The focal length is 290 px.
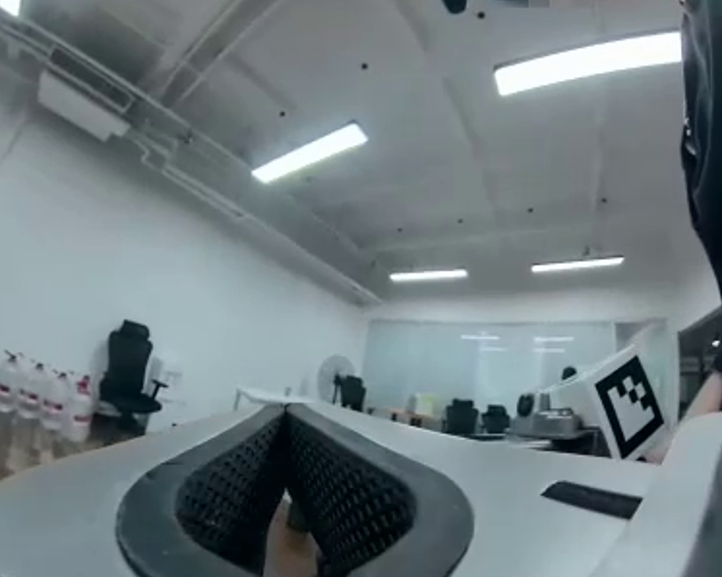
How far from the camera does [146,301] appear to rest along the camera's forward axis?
8.679ft

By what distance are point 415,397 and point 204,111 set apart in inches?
190.35

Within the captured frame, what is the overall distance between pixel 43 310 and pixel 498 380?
6.309 m

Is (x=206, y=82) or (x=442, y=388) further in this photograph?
(x=442, y=388)

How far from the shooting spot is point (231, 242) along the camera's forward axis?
3.679 metres

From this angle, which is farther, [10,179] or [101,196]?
[101,196]

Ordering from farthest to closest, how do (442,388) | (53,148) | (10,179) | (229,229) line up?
1. (442,388)
2. (229,229)
3. (53,148)
4. (10,179)

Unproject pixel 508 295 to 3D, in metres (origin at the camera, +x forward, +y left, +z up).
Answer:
(5.434, -2.718, -0.148)

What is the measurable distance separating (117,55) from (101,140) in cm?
92.0

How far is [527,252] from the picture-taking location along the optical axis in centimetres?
546.8

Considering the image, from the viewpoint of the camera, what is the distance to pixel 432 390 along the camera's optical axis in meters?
5.353

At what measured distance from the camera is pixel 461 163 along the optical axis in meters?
3.547

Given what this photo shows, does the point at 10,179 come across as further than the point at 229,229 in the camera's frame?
No

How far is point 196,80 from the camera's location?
206.5 cm

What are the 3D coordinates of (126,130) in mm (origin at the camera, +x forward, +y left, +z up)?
(1995, 2202, 1557)

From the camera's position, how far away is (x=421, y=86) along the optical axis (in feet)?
8.221

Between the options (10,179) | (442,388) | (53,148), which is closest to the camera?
(10,179)

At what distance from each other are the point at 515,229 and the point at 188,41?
5020mm

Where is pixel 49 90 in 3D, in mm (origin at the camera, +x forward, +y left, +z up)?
(1289, 2649, 1790)

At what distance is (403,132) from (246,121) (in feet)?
5.964

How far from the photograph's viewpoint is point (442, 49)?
2.122 metres

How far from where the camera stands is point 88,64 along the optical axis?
1.332 meters

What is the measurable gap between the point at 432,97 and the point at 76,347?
4.362 metres
